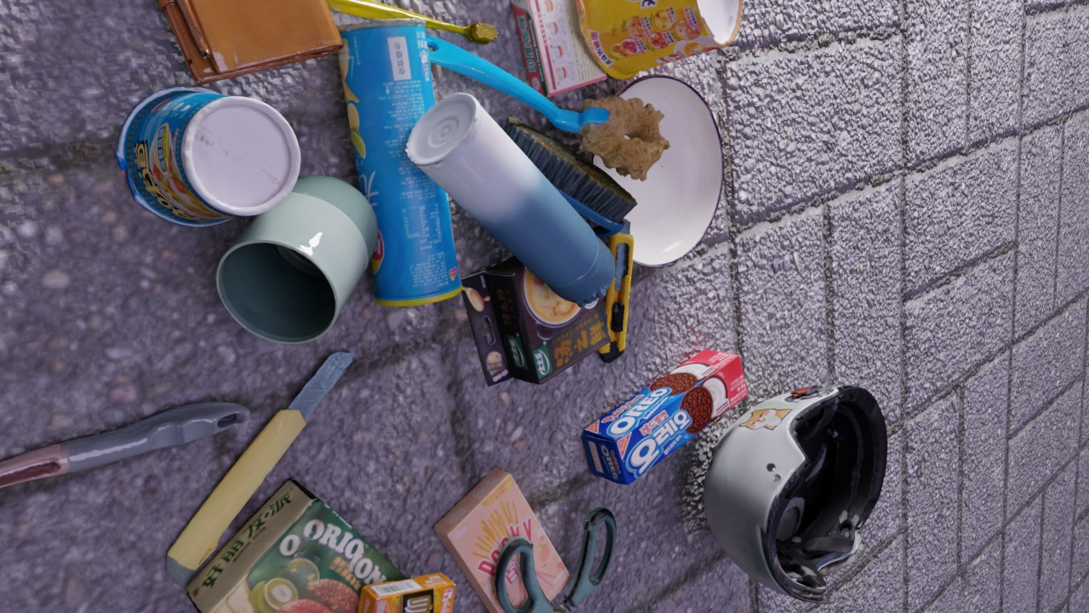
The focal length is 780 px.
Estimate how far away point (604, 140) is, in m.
0.648
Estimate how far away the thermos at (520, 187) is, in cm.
62.3
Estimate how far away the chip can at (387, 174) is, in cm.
60.9
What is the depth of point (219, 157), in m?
0.457
